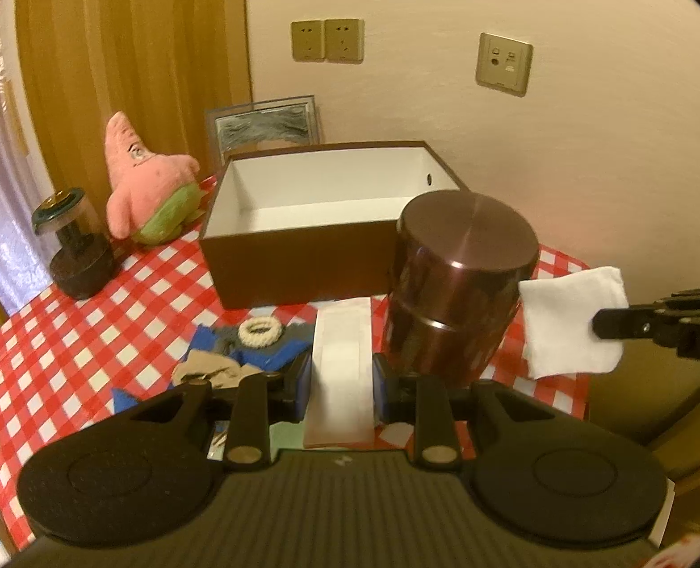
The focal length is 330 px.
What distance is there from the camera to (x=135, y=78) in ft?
1.41

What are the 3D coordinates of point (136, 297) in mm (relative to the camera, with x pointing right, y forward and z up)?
(-322, 429, -22)

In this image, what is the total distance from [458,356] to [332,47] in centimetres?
59.3

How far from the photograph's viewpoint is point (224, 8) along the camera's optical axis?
1.621 feet

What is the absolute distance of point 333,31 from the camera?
49.7 centimetres

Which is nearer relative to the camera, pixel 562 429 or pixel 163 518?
pixel 163 518

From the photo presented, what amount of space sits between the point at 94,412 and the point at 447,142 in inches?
26.56

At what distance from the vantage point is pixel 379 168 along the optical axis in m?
0.57

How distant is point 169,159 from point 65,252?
23.6cm

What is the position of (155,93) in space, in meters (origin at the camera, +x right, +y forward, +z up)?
(-0.374, 0.483, 0.367)

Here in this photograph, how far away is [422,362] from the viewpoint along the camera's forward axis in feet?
0.88

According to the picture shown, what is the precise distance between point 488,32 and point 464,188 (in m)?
0.27

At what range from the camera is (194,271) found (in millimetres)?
470

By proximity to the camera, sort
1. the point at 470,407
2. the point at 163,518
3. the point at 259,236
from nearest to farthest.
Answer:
1. the point at 163,518
2. the point at 470,407
3. the point at 259,236

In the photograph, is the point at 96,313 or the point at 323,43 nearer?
the point at 96,313

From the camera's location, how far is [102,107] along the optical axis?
1.319 feet

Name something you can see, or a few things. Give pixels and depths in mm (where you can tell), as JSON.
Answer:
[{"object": "brown metal canister", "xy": [460, 281], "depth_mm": 201}, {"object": "pink star plush toy", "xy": [147, 196], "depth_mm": 446}, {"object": "cream hair tie", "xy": [260, 331]}, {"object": "open brown box", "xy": [324, 229], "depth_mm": 348}, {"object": "table", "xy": [106, 316], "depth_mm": 401}, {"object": "flat pale strip", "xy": [341, 354], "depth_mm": 151}]

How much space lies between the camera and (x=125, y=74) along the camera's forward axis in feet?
1.34
